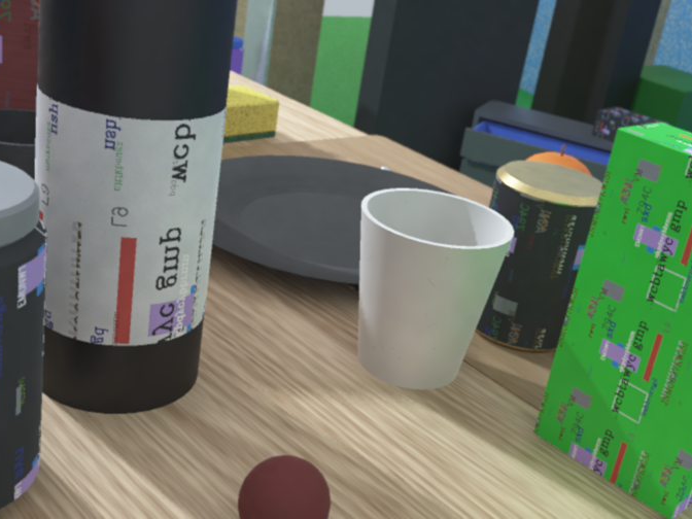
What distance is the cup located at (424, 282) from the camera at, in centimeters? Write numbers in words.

Fifty-one centimetres.

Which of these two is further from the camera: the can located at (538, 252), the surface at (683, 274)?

The can located at (538, 252).

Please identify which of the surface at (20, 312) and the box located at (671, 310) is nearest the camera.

The surface at (20, 312).

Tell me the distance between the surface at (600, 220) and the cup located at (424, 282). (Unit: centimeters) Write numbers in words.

Ten centimetres.

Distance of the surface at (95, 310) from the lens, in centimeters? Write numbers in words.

Forty-five centimetres.

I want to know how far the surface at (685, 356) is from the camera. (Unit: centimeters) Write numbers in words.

Forty-four centimetres.

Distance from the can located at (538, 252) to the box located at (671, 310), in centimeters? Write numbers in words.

Fourteen centimetres.

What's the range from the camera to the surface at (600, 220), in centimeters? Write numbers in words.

Forty-six centimetres.

